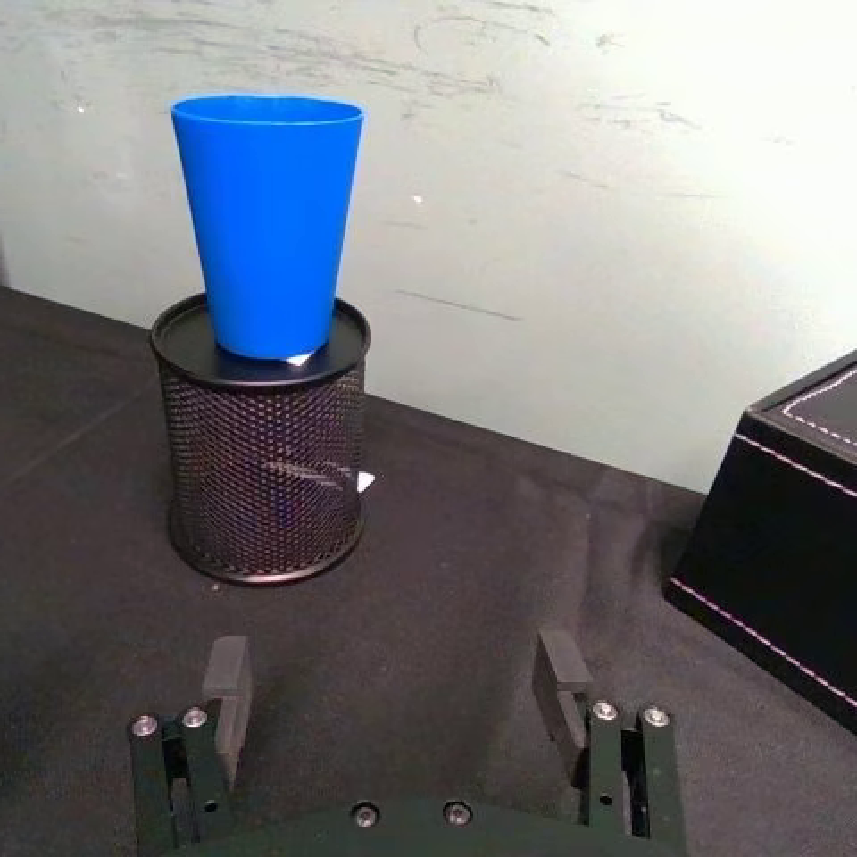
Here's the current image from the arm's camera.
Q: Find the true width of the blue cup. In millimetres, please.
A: 51
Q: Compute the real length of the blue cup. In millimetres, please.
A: 96
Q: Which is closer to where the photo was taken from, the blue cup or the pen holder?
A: blue cup
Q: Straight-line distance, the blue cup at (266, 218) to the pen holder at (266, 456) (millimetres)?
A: 83
